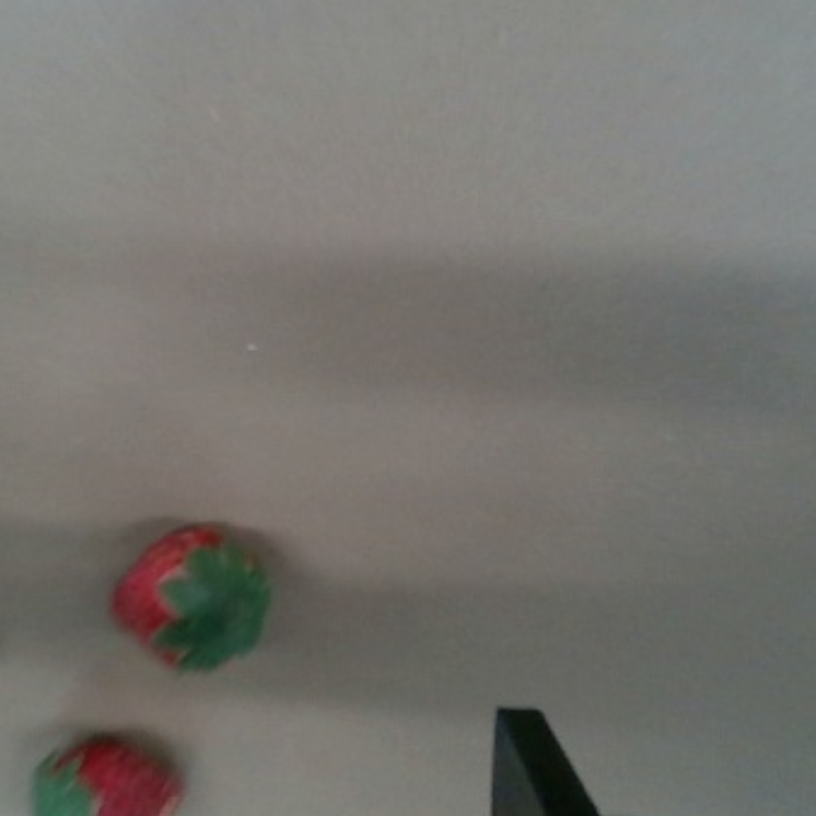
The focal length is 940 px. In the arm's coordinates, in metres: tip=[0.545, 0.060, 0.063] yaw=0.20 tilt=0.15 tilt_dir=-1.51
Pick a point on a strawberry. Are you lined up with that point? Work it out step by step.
Strawberry: pixel (194, 597)
Where the gripper would land: (241, 606)
Error right in the picture ≈ -0.010 m
Error up in the picture ≈ 0.003 m
Picture right, in the arm's axes = (cos(yaw), sin(yaw)) = (cos(0.20), sin(0.20)) = (0.980, 0.199)
Picture up, in the arm's axes = (-sin(yaw), cos(yaw)) = (-0.199, 0.980)
Move = error right × picture right + error up × picture up = -0.010 × (0.980, 0.199) + 0.003 × (-0.199, 0.980) = (-0.010, 0.001) m
Target = tip + move = (0.545, 0.060) + (-0.010, 0.001) = (0.535, 0.061) m
Length of the move = √((-0.010)² + 0.001²) = 0.010 m
Lined up (within 0.02 m)? 0.010 < 0.02, so yes
